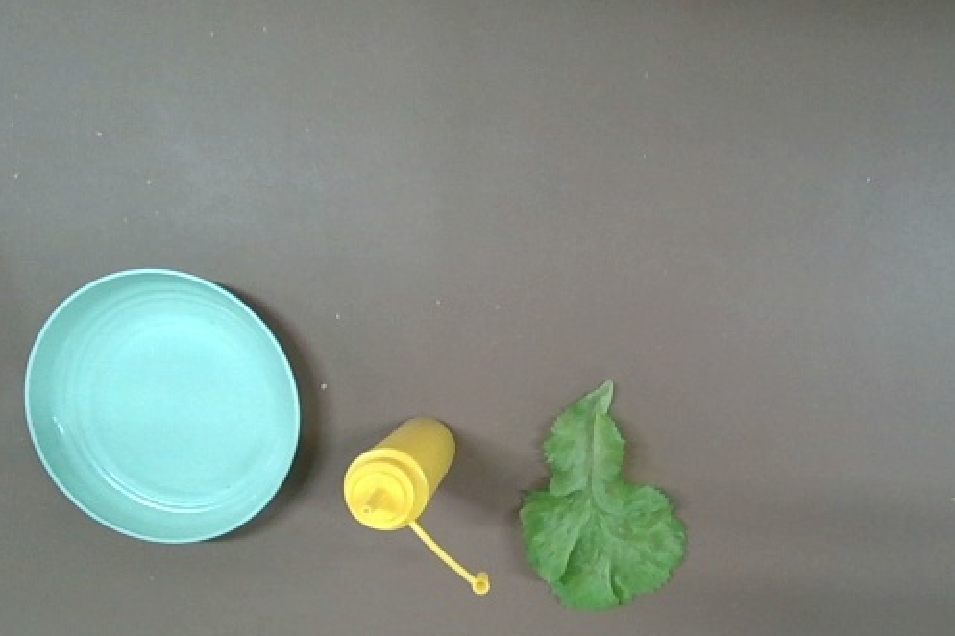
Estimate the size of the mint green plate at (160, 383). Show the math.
Physical span ~ 19.8 cm
Edge pixels: (61, 305), (262, 506)
Span in the image = sqrt((262 - 61)**2 + (506 - 305)**2) = 284 px
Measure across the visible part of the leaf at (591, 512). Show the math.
Physical span ~ 14.0 cm
Edge pixels: (551, 433), (634, 596)
Span in the image = sqrt((634 - 551)**2 + (596 - 433)**2) = 183 px
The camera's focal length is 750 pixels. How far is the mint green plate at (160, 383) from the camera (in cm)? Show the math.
Depth = focal length * physical span / span in the image = 750 * 19.8 / 284 = 52.3 cm
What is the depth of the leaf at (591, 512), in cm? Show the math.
Depth = focal length * physical span / span in the image = 750 * 14.0 / 183 = 57.4 cm
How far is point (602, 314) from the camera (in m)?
0.54
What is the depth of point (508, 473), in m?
0.56
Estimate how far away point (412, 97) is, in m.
0.52
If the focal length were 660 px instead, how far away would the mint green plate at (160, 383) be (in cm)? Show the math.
Depth = focal length * physical span / span in the image = 660 * 19.8 / 284 = 46.0 cm
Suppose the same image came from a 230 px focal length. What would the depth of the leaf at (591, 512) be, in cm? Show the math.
Depth = focal length * physical span / span in the image = 230 * 14.0 / 183 = 17.6 cm
